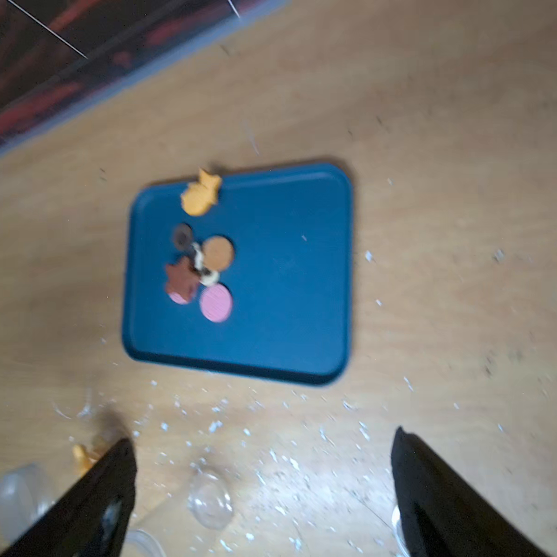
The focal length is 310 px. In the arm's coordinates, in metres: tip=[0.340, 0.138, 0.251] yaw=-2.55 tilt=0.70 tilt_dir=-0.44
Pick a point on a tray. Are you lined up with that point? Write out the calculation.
Tray: at (282, 299)
Spot straight below the gripper: (358, 360)
Offset right in the image ≈ -0.079 m
Offset up in the image ≈ 0.059 m
Image right, in the arm's axes = (cos(yaw), sin(yaw)) = (cos(-2.55), sin(-2.55)) = (-0.830, -0.558)
Image up, in the arm's axes = (-sin(yaw), cos(yaw)) = (0.558, -0.830)
Move = offset right × image right + offset up × image up = -0.079 × (-0.830, -0.558) + 0.059 × (0.558, -0.830) = (0.098, -0.005) m
Target = tip + move = (0.340, 0.138) + (0.098, -0.005) = (0.438, 0.133) m
Distance to move = √(0.098² + (-0.005)²) = 0.098 m
Lined up (within 0.02 m)? 0.098 ≥ 0.02, so no
